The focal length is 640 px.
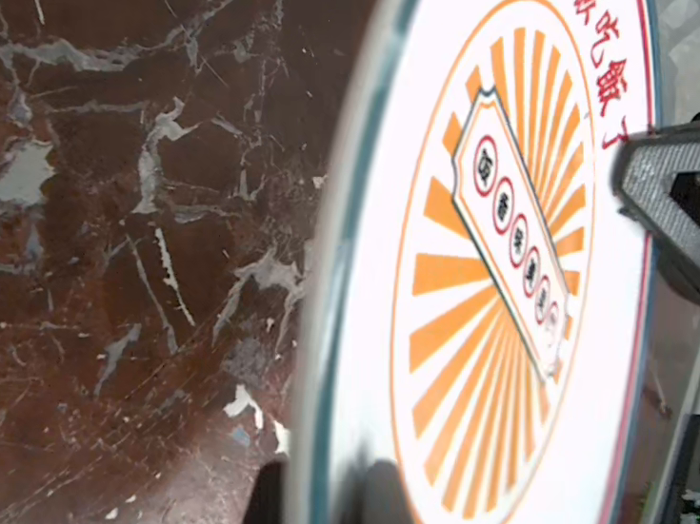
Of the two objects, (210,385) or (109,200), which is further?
(210,385)

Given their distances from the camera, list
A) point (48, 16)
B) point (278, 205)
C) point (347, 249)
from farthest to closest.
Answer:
point (278, 205) > point (48, 16) > point (347, 249)

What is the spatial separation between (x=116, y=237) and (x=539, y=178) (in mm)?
130

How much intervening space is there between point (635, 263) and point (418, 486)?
5.07 inches

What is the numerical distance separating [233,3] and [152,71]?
5.1 cm

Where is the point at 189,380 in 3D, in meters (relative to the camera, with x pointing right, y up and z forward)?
(-0.052, -0.034, 0.219)

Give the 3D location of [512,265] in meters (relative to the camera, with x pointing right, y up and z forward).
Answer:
(0.038, 0.000, 0.154)

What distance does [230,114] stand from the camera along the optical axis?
0.241m

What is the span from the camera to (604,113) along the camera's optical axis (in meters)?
0.177

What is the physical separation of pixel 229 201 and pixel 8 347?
3.37 inches

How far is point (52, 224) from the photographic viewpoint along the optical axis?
0.190 meters

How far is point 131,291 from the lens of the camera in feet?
0.678

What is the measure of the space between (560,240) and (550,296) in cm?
1.4

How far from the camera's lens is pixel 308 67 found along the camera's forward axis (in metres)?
0.275

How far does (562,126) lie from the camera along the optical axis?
0.162 meters

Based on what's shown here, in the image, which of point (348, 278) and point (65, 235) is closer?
point (348, 278)

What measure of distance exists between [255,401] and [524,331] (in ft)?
0.360

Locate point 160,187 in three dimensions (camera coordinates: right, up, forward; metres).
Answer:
(-0.064, 0.025, 0.217)

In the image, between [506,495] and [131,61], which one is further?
[131,61]

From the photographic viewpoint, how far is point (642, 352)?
222 mm

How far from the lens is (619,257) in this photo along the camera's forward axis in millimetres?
207

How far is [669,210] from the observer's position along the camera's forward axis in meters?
0.197

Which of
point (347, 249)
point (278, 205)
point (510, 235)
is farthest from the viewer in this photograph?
point (278, 205)
